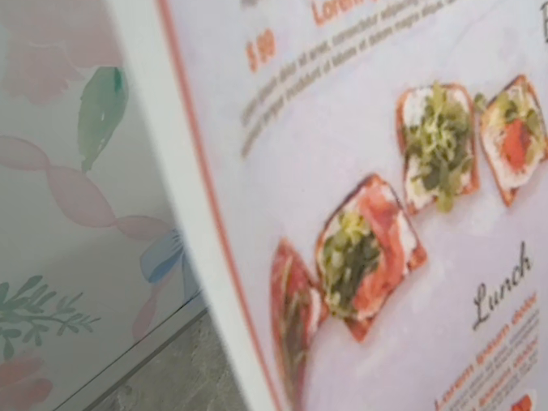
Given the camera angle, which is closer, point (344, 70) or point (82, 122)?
point (344, 70)

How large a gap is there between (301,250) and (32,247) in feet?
1.514

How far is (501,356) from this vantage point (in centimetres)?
13.0

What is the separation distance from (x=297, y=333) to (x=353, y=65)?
43 millimetres

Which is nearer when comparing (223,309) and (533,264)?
(223,309)

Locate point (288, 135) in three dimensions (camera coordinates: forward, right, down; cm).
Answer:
(8.3, 0.3, -1.0)

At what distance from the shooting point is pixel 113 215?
21.61 inches

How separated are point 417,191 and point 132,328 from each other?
57.1 centimetres

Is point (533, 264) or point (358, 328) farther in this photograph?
point (533, 264)

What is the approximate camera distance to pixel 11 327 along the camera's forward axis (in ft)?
1.678

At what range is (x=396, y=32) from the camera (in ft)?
0.321

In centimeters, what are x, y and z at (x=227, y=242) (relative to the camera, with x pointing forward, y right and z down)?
(7.5, -0.6, 0.5)

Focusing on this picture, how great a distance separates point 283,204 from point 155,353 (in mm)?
575

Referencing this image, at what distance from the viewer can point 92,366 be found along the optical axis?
0.607 meters

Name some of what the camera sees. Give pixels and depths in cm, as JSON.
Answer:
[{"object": "sheet", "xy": [397, 70], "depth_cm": 9.9}]

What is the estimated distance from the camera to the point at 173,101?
0.222ft

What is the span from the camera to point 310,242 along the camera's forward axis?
0.087m

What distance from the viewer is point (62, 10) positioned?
0.429 m
